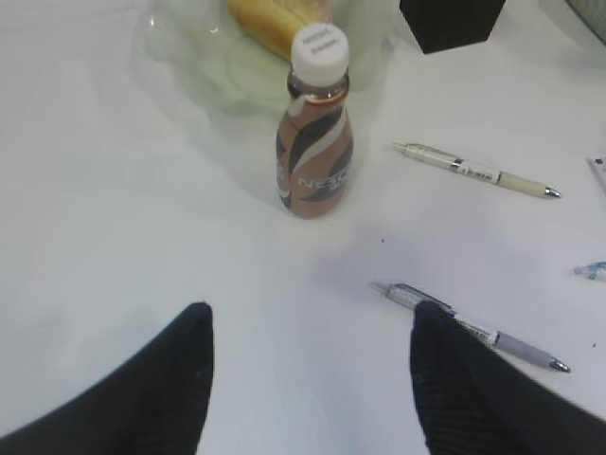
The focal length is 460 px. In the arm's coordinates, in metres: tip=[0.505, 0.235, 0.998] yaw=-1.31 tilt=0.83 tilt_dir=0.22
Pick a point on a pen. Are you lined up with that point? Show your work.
Pen: pixel (492, 336)
Where the gripper would land if lowered vertically: (291, 404)
Error right in the image ≈ 0.146 m
Error up in the image ≈ 0.048 m
Image right, in the arm's axes = (cos(yaw), sin(yaw)) = (cos(-1.31), sin(-1.31)) = (0.258, -0.966)
Image up, in the arm's axes = (-sin(yaw), cos(yaw)) = (0.966, 0.258)
Move = error right × image right + error up × image up = 0.146 × (0.258, -0.966) + 0.048 × (0.966, 0.258) = (0.084, -0.129) m
Goal = tip + move = (0.505, 0.235) + (0.084, -0.129) = (0.589, 0.106) m
Length of the move = √(0.084² + (-0.129)²) = 0.154 m
Lined up (within 0.02 m)? 0.154 ≥ 0.02, so no
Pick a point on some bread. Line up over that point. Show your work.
Bread: pixel (270, 21)
Where the gripper would land if lowered vertically: (291, 404)
Error right in the image ≈ -0.026 m
Error up in the image ≈ 0.316 m
Image right, in the arm's axes = (cos(yaw), sin(yaw)) = (cos(-1.31), sin(-1.31)) = (0.258, -0.966)
Image up, in the arm's axes = (-sin(yaw), cos(yaw)) = (0.966, 0.258)
Move = error right × image right + error up × image up = -0.026 × (0.258, -0.966) + 0.316 × (0.966, 0.258) = (0.299, 0.107) m
Goal = tip + move = (0.505, 0.235) + (0.299, 0.107) = (0.804, 0.342) m
Length of the move = √(0.299² + 0.107²) = 0.318 m
Lined up before the move (within 0.02 m)? 0.318 ≥ 0.02, so no
